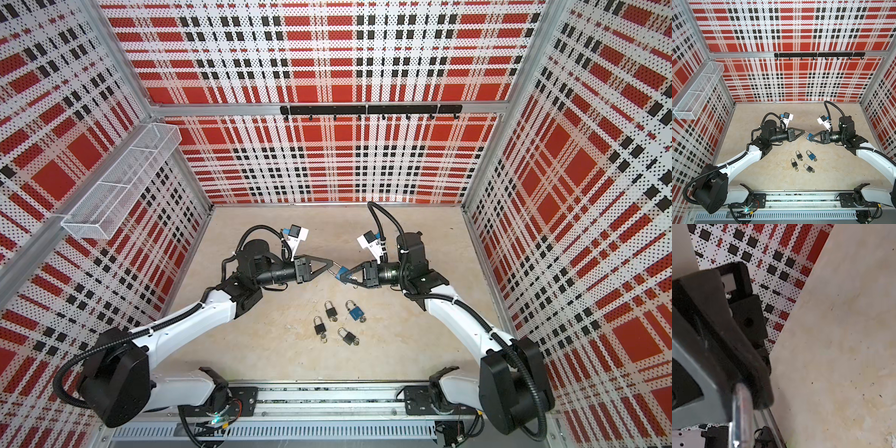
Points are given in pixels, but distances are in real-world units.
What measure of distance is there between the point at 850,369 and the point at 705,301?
1.209 ft

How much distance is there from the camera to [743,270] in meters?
0.18

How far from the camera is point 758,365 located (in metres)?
0.10

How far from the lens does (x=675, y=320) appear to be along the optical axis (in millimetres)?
118

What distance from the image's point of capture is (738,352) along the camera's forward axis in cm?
10.6

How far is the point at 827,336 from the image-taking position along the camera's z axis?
55.7 cm

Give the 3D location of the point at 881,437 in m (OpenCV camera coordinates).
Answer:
(0.117, 0.119, 0.374)

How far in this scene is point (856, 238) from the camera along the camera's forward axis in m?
0.59

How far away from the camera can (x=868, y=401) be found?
0.41 meters

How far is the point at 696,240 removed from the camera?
0.67 meters

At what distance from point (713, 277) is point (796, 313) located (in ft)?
1.80

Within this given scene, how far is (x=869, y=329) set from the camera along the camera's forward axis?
0.47 m

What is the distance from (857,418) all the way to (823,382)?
10.8cm

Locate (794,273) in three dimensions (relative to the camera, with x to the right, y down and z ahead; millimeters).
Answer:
(18, -133, 760)

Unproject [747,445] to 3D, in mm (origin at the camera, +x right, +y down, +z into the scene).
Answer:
(-10, 29, 81)
